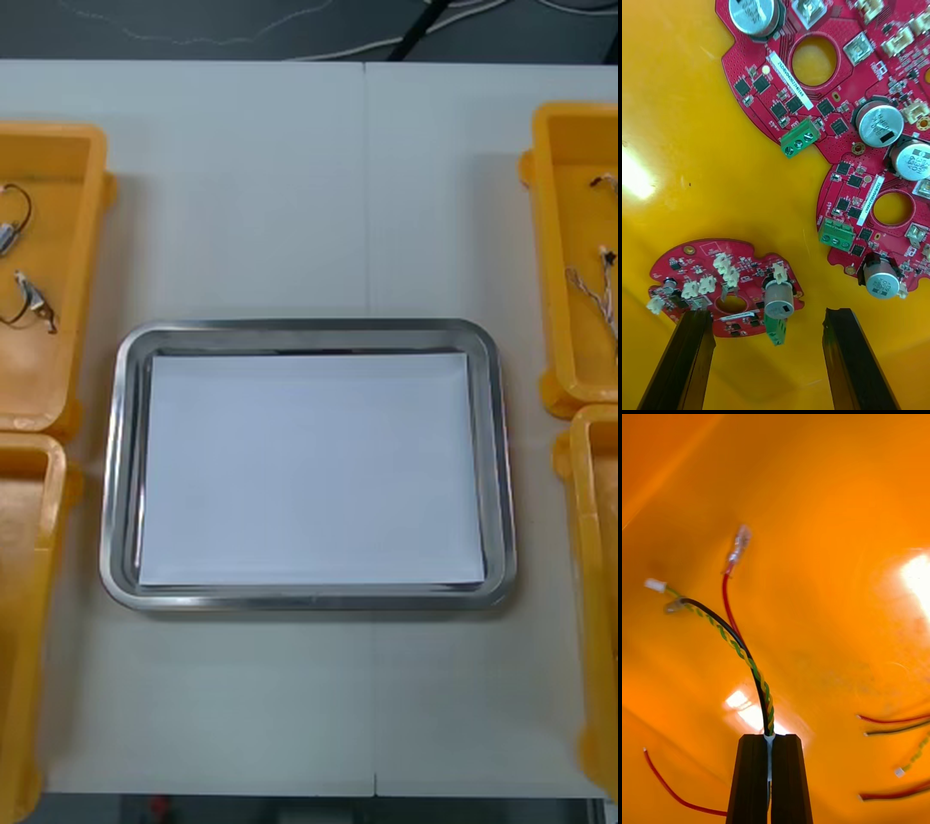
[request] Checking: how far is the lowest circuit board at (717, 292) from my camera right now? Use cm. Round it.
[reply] The lowest circuit board at (717, 292) has a depth from the camera of 15 cm.
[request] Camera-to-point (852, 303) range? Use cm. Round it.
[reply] From the look of it, point (852, 303) is 16 cm from the camera.
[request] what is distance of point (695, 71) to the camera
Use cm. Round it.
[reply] Point (695, 71) has a depth from the camera of 11 cm.
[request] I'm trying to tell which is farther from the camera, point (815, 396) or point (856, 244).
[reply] Comparing point (856, 244) and point (815, 396), the more distant object is point (815, 396).
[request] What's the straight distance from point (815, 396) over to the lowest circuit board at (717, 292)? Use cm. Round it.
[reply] Between point (815, 396) and the lowest circuit board at (717, 292), the distance is 12 cm.
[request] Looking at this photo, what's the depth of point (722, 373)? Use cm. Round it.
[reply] Point (722, 373) is at a depth of 20 cm.
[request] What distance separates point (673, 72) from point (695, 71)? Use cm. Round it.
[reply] The vector from point (673, 72) to point (695, 71) has a length of 1 cm.
